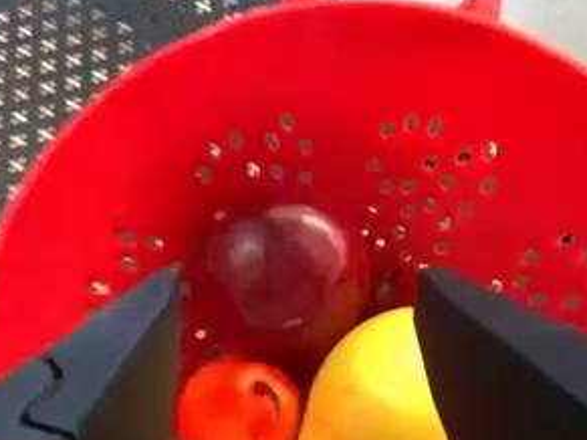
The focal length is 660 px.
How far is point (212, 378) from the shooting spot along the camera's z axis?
0.536 ft

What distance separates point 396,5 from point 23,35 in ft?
0.60

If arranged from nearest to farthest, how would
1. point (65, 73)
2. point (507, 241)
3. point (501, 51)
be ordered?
point (501, 51), point (507, 241), point (65, 73)

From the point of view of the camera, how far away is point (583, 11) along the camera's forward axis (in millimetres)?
1404

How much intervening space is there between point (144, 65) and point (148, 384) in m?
0.10

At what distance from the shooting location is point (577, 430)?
6.7 cm

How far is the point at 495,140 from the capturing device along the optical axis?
16.7 centimetres

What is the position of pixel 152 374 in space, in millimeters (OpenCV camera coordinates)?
(-18, 20, 84)

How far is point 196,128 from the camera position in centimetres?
17.8

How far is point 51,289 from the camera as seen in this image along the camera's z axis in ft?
0.51

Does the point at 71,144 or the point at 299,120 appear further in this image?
the point at 299,120

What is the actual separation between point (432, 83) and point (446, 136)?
0.051ft

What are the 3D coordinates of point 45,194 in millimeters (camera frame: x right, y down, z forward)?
(-59, -6, 152)

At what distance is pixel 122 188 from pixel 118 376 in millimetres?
109

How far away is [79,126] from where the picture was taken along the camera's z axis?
0.15m

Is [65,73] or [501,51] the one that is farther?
[65,73]

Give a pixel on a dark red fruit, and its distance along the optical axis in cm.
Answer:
(281,265), 16.2 cm

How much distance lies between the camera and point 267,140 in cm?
18.6

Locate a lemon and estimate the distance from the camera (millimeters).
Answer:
(382, 410), 145 millimeters

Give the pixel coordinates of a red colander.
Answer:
[398,200]
